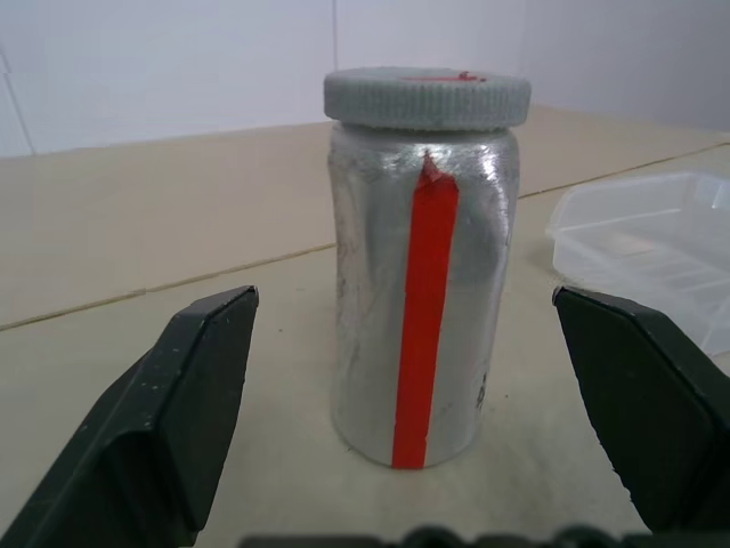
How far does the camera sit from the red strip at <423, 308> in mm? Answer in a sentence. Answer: Relative to the camera, the red strip at <423, 308> sits at a depth of 105 mm.
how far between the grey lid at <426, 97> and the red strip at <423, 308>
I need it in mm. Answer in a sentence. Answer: The Euclidean distance from the grey lid at <426, 97> to the red strip at <423, 308> measures 46 mm.
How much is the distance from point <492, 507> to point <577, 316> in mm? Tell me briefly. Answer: Straight-line distance, point <492, 507> to point <577, 316>: 59 mm.
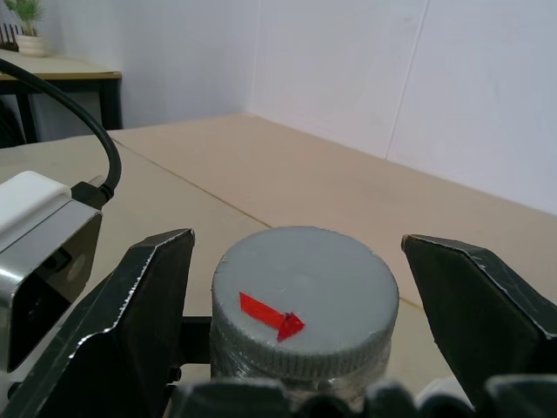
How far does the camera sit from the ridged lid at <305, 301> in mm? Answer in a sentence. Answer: Relative to the camera, the ridged lid at <305, 301> sits at a depth of 77 mm.
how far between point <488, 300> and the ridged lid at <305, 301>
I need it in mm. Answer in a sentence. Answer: The Euclidean distance from point <488, 300> to the ridged lid at <305, 301> measures 37 mm.
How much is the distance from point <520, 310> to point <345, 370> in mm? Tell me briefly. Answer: Straight-line distance, point <520, 310> to point <345, 370>: 35 mm.
